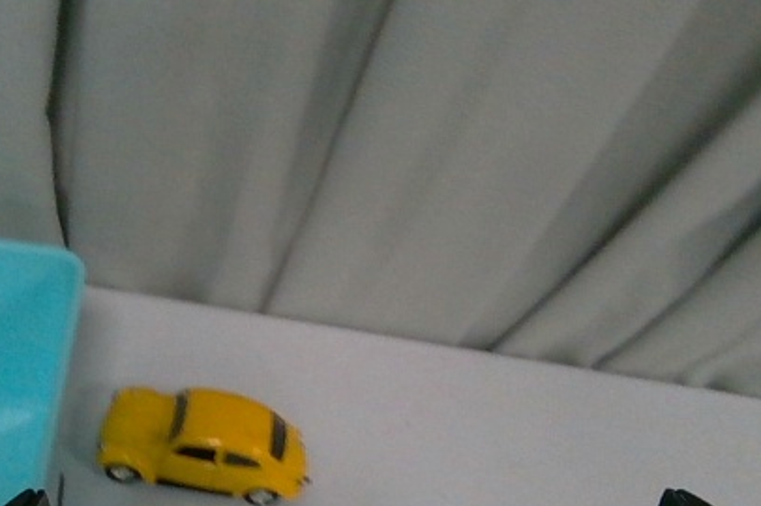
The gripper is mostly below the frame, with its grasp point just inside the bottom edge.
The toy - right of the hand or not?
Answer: nope
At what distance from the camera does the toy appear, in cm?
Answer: 35.5
